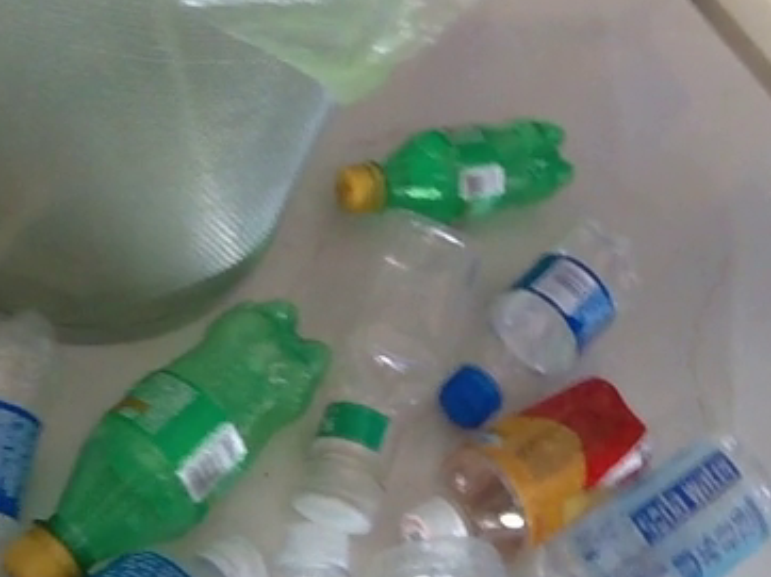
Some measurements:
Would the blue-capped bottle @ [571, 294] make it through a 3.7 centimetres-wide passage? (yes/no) no
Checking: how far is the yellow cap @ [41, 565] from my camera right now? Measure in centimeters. 31.2 centimetres
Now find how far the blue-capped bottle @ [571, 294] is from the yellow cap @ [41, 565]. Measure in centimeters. 29.3 centimetres
